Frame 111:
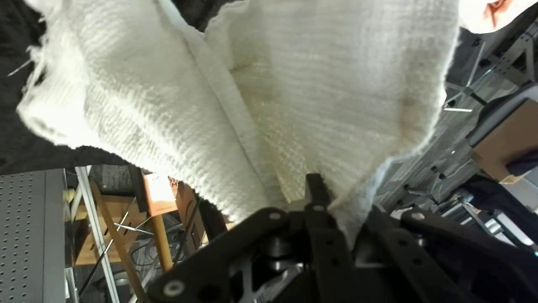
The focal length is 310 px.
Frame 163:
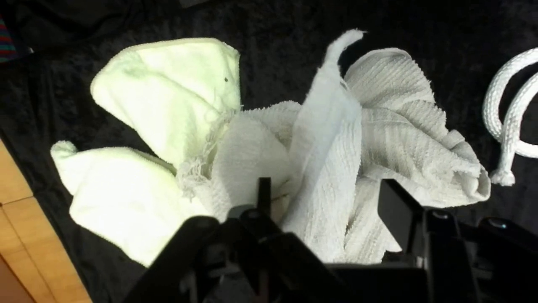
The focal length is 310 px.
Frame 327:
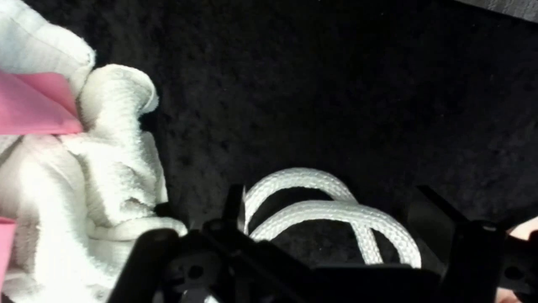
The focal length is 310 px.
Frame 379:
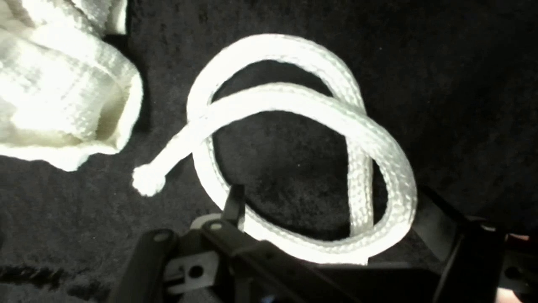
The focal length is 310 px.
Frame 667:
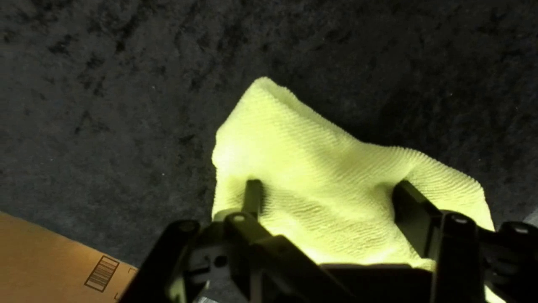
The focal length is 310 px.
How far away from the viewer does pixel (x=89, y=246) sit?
That's 0.228m.
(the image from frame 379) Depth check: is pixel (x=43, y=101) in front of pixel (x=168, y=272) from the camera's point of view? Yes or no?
no
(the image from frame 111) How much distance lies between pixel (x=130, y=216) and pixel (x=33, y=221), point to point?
Roughly 0.733m in a straight line.
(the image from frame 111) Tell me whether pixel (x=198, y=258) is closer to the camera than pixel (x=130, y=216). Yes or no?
yes
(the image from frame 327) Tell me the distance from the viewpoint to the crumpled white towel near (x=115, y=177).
Roughly 0.190m from the viewpoint.
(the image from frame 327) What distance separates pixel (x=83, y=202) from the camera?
It's about 0.183m away.
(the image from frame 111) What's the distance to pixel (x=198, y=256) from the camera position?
Roughly 0.097m.
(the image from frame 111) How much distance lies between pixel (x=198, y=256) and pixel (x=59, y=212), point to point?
1.167m
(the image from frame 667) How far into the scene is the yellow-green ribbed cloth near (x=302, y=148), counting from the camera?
It's roughly 0.151m from the lens.
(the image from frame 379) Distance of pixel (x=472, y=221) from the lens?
The camera is 0.121m from pixel (x=472, y=221).
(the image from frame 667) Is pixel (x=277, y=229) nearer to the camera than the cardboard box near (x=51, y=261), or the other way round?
Pixel (x=277, y=229).
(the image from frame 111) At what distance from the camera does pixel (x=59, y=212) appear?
About 1.030m from the camera.
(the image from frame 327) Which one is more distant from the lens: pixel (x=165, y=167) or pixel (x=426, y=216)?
Pixel (x=165, y=167) lies farther out.
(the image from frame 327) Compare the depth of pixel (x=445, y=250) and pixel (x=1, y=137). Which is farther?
Pixel (x=1, y=137) is the more distant one.
